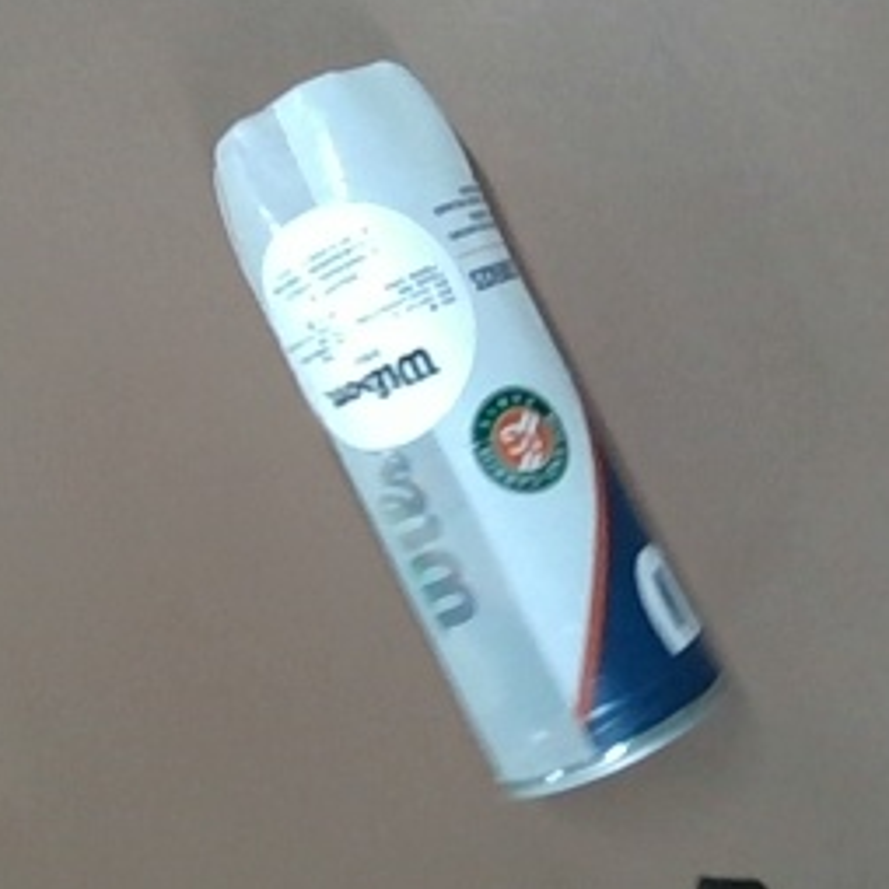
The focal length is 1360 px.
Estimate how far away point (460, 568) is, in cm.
38.8
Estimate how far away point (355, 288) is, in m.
0.383
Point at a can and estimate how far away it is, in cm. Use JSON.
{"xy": [372, 250], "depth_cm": 38.1}
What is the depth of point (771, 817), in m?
0.441
